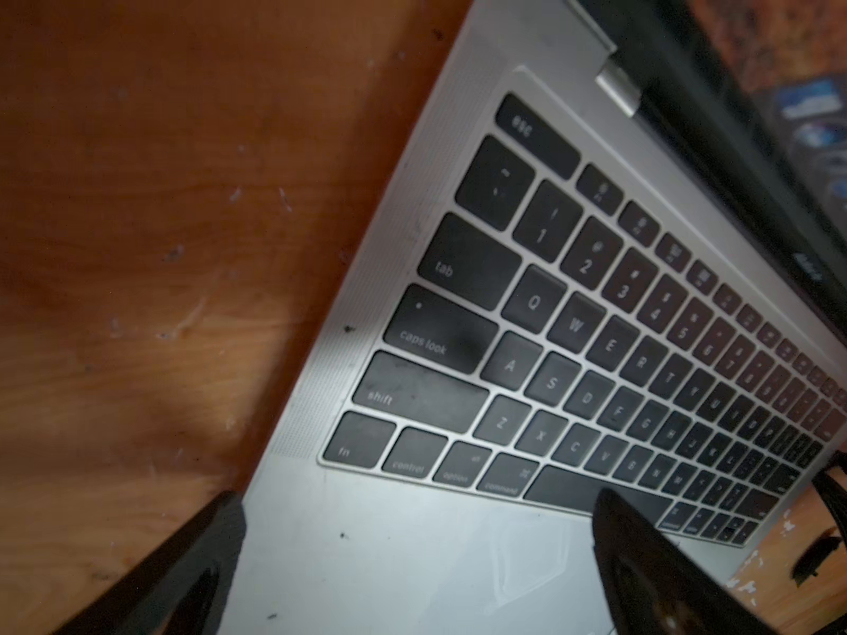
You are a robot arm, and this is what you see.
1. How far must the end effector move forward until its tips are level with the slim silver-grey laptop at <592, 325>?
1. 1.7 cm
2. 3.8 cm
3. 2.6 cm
2
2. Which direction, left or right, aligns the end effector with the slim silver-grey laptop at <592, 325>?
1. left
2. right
2
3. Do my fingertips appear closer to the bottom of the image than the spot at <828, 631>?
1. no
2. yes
1
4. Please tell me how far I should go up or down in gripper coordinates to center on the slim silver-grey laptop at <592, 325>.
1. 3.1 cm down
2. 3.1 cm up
2
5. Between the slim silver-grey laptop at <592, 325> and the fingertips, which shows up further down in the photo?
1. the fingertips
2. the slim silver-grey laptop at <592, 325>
1
